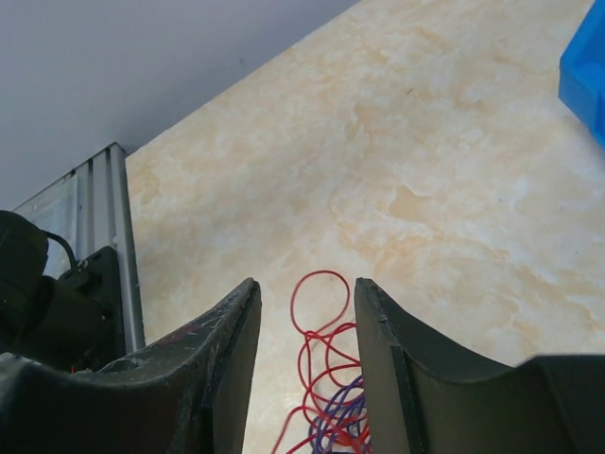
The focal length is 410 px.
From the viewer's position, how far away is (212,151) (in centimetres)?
47.0

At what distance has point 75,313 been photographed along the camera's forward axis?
341 mm

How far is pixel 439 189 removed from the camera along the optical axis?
0.306 m

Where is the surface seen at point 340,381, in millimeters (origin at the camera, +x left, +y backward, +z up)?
(-24, -257, -98)

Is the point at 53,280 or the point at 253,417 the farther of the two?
the point at 53,280

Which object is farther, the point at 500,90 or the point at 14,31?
the point at 14,31

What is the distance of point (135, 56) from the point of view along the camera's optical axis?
20.77 inches

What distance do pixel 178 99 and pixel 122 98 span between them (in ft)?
0.234

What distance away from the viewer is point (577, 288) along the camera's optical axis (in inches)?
8.89

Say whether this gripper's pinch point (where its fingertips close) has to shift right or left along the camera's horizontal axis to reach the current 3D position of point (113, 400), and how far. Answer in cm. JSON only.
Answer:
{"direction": "left", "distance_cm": 2.3}

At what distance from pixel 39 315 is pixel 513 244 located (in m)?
0.347

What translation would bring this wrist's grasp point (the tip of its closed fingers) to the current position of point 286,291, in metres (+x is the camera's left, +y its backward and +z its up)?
(0.015, -0.166, -0.028)

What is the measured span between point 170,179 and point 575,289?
1.337 feet

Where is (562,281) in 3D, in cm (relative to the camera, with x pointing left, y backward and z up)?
(-15.3, -23.1, -3.2)

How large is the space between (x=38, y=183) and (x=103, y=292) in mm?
296

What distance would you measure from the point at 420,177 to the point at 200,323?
25.8cm

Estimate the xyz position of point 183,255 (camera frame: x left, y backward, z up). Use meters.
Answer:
(0.112, -0.391, -0.027)

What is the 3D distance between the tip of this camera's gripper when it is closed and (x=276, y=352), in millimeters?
157

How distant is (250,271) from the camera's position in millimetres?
343

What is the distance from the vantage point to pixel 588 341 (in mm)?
209

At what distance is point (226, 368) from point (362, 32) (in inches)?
18.80

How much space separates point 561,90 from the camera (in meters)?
0.268

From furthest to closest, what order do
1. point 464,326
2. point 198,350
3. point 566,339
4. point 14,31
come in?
point 14,31 > point 464,326 > point 566,339 > point 198,350

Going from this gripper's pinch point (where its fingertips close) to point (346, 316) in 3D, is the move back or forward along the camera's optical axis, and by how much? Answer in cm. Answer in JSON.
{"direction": "forward", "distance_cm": 13.2}

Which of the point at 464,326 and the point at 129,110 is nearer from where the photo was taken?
the point at 464,326

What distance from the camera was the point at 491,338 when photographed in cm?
23.1

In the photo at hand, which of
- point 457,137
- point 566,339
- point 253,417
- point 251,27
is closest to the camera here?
point 566,339
